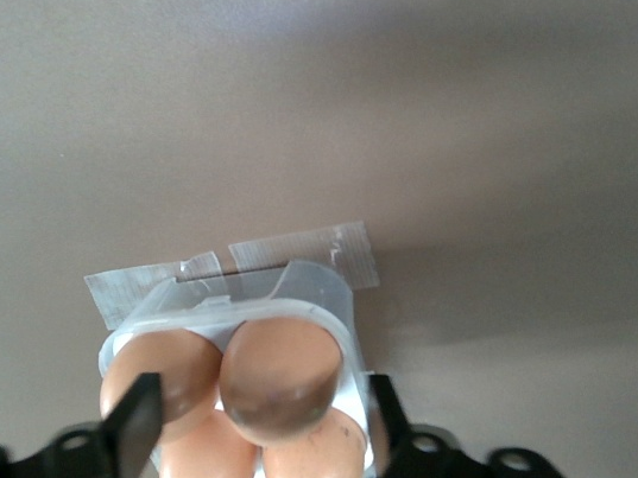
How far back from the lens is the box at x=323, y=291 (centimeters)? 17.4
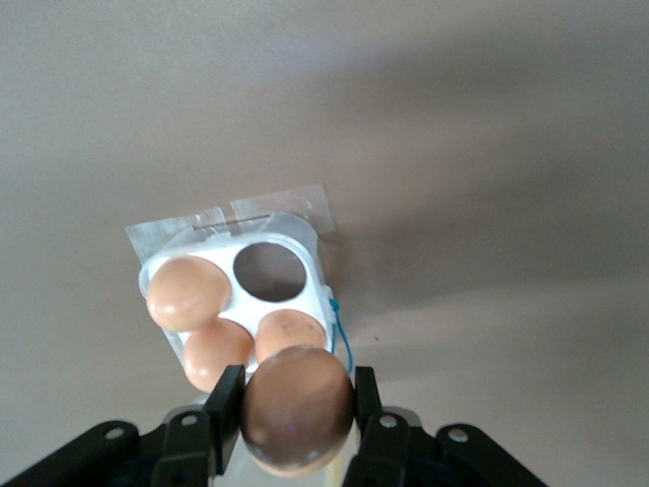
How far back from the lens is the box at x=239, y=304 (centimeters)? 22.5
